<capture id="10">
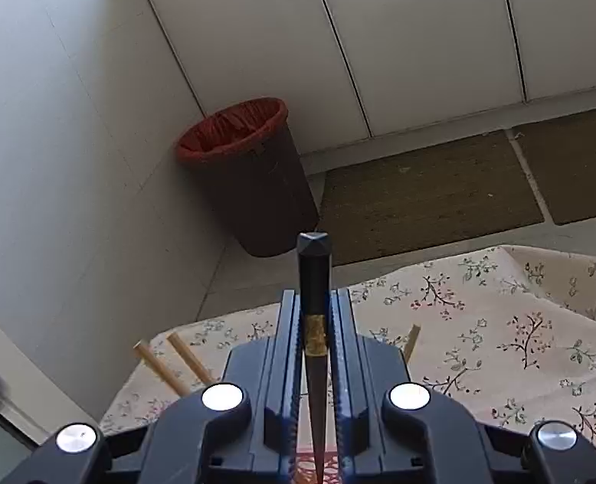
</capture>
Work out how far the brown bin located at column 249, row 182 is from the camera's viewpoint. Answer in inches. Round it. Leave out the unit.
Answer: 38
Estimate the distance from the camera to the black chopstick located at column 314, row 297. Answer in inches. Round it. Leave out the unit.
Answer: 5
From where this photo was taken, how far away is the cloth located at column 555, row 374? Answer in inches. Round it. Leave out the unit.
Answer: 14
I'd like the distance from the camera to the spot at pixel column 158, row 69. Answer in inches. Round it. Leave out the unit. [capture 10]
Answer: 40
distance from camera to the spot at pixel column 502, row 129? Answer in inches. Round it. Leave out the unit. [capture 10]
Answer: 44
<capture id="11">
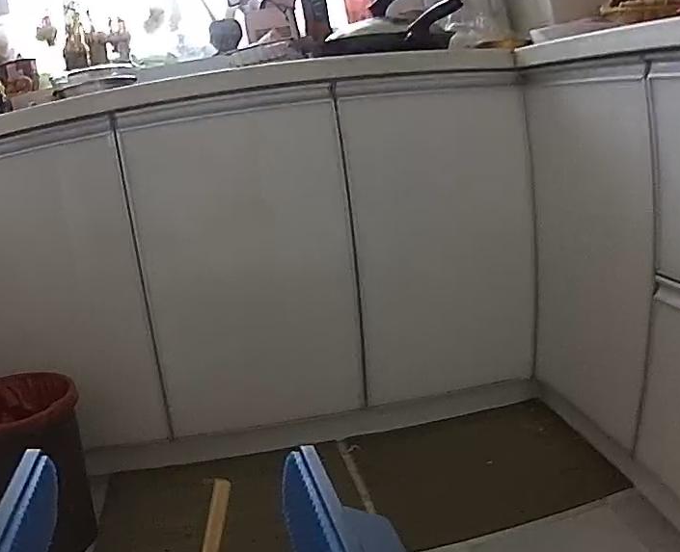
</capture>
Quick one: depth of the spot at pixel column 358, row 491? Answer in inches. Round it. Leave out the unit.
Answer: 42
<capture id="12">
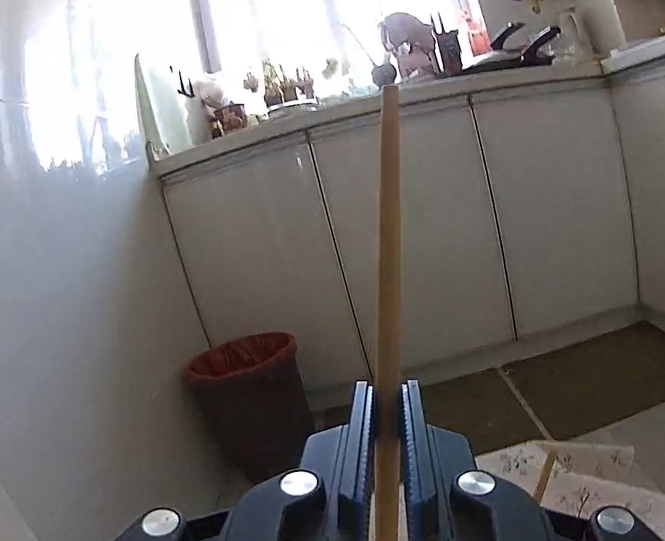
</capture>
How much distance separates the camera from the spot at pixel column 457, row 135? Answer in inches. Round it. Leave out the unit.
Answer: 40
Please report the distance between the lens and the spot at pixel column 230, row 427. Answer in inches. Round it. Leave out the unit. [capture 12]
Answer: 36
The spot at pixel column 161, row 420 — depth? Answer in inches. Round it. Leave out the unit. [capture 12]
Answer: 33
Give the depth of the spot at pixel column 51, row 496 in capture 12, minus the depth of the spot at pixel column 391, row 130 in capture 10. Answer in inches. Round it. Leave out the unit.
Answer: -27
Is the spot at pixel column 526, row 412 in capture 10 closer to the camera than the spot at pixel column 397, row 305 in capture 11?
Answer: Yep.
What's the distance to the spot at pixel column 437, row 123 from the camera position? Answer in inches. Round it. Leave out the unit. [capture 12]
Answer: 40
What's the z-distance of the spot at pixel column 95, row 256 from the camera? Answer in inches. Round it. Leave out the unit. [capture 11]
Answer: 40
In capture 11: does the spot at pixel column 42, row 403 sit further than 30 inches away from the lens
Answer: Yep.
